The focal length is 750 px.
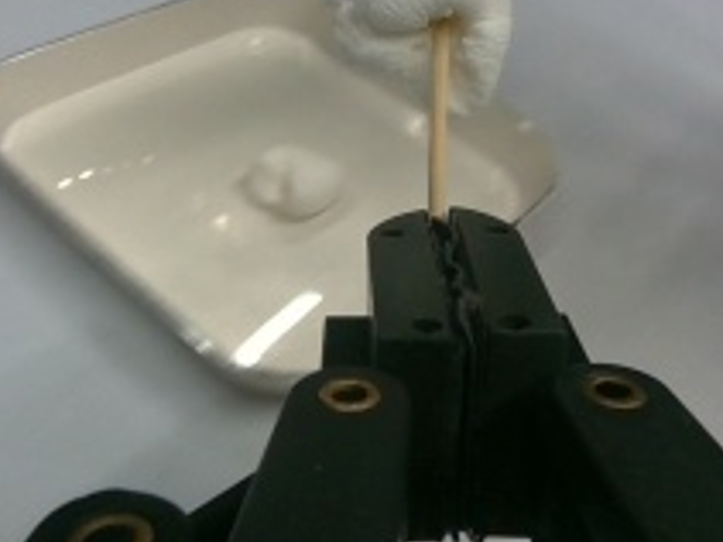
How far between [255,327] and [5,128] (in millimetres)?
105

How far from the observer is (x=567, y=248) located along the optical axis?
0.843ft

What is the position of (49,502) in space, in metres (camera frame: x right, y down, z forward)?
(-0.069, 0.051, 0.166)

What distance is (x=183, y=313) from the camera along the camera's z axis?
20.4 centimetres

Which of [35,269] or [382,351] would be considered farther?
[35,269]

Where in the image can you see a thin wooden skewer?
(440,128)

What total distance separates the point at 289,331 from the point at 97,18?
0.163 m

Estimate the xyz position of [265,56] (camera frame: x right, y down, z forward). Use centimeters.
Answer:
(-3.8, -8.4, 29.1)

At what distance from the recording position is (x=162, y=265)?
21.3 centimetres

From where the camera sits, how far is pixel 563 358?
0.266 ft

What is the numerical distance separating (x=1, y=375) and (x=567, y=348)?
0.496 ft

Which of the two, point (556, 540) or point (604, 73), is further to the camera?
point (604, 73)

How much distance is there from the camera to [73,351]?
19.1 centimetres

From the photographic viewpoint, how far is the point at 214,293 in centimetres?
21.1

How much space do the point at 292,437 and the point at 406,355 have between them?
1.8 cm

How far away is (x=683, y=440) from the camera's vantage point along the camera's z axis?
0.066 metres

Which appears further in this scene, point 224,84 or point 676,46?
point 676,46

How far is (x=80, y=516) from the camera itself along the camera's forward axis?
0.061m
